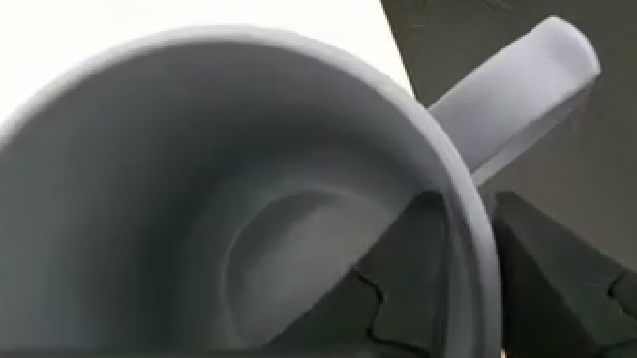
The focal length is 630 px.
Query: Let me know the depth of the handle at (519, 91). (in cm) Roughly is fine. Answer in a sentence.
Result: From the lens, the handle at (519, 91) is about 11 centimetres away.
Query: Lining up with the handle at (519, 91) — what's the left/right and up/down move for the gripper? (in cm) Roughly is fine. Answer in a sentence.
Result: To aim the arm at the handle at (519, 91), jog it 1 centimetre to the right and 2 centimetres up.
